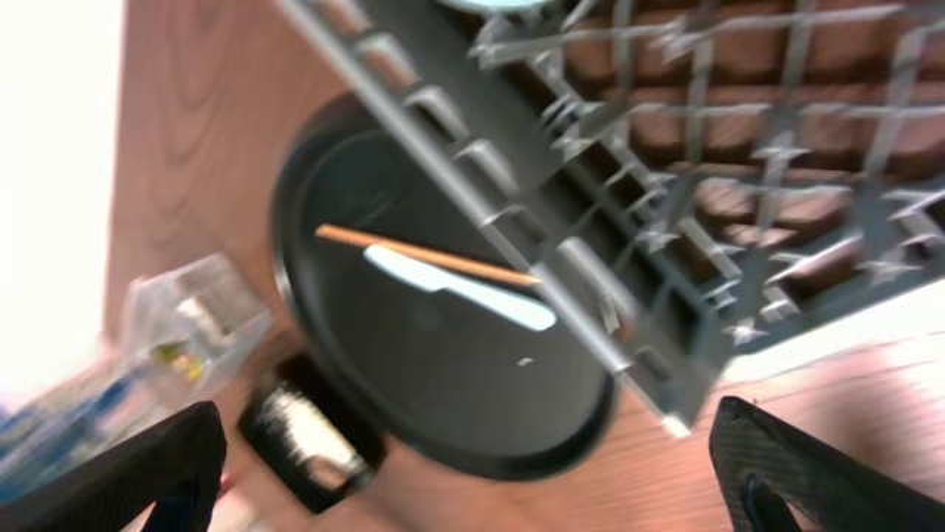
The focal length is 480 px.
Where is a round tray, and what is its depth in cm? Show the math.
Pixel: (490, 392)
Opposite edges: (282, 172), (554, 471)
Span in pixels = √((554 − 282)² + (471 − 172)²) = 404 px
Real span ≈ 36.8 cm
Depth = focal length × real span ÷ span in pixels = 480 × 36.8 ÷ 404 = 43.7 cm
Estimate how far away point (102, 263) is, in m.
0.839
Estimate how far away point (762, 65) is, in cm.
22.8
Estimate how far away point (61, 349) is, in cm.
99.6
